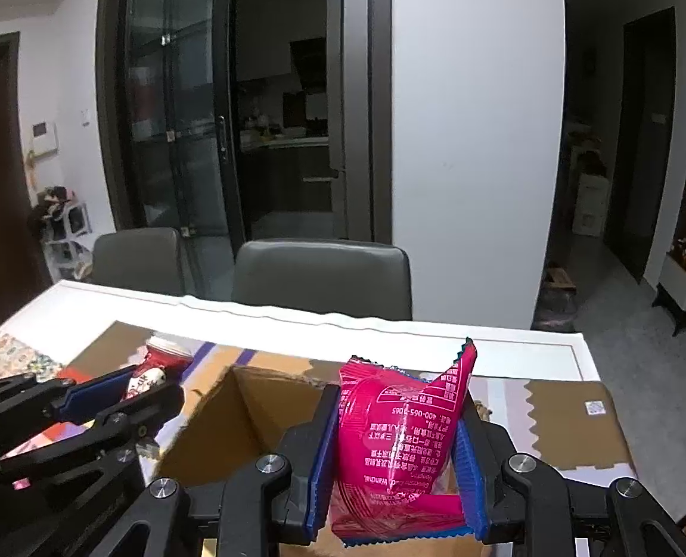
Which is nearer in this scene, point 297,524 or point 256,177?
point 297,524

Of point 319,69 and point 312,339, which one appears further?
point 319,69

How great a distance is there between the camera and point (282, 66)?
3.139 meters

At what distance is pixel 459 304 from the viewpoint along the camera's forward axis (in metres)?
1.425

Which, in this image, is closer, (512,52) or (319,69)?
(512,52)

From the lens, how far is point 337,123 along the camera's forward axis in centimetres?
149.6

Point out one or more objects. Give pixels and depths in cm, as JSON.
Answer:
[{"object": "red packet", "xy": [150, 376], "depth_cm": 16.2}, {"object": "bright pink snack packet", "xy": [399, 445], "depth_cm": 8.9}]

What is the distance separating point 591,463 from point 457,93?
3.721 ft

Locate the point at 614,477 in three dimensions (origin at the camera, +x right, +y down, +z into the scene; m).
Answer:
(0.307, 0.233, 0.293)

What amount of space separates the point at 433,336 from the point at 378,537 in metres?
0.518

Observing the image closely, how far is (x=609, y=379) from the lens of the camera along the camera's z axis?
4.296 feet

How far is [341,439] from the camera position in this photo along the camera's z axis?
3.80 inches

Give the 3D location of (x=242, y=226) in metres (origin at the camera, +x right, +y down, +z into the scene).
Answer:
(-0.474, -0.245, 1.668)

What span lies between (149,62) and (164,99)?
24.4 centimetres

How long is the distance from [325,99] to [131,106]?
7.126ft

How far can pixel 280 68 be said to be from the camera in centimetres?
315.7

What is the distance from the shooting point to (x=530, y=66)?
0.953 m

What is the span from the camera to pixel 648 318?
65.74 inches
